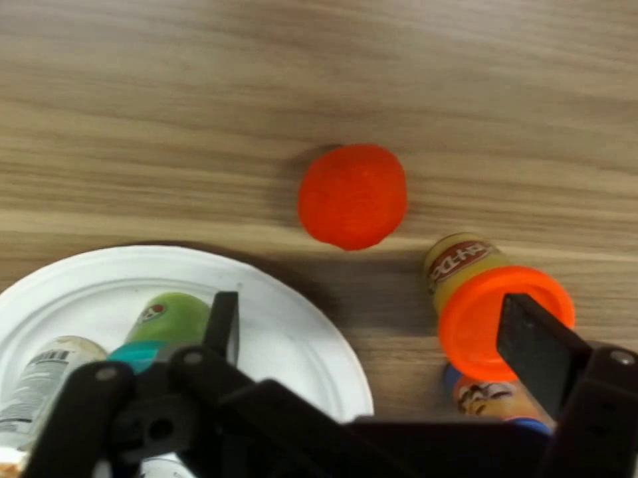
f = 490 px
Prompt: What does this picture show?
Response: A black robotic gripper is held over a wooden surface with a white plate holding some containers, a red-orange lump, and more small containers beside it.

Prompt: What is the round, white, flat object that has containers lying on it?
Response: A plate

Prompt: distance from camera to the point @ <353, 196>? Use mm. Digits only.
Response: 184

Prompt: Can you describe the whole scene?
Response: A wood-grain surface is seen from above, with the dark fingers of a gripper reaching in from the bottom. A white plate at the lower left holds a few containers, including a green one. A roundish red-orange object sits near the middle, and to the lower right are a yellow tub with an orange lid and another small container with a blue lid.

